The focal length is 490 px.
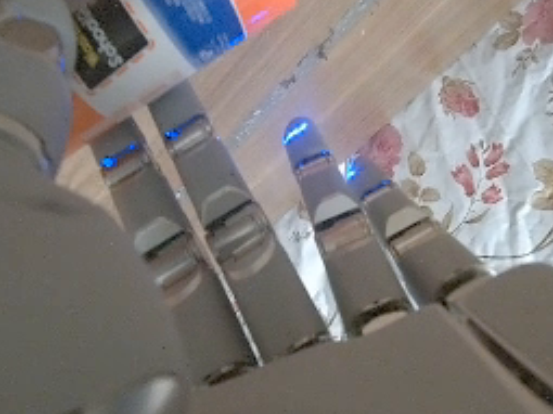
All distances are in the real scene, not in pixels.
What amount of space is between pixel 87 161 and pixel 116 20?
12.4 centimetres

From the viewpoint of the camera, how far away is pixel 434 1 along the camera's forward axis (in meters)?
0.332

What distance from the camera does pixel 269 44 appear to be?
245mm

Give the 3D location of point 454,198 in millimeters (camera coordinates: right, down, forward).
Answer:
(182, -8, 491)

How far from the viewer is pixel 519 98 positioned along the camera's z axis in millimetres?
460

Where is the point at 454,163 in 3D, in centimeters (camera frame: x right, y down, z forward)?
(18.2, -4.0, 49.2)

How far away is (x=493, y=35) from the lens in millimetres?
477

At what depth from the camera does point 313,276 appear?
58.6 cm

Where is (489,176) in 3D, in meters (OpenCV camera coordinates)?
(0.211, -0.027, 0.475)

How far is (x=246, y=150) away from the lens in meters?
0.340

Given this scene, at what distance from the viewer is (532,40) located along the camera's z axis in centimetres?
45.6

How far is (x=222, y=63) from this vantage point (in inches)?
9.15

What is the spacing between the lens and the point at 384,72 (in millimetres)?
384
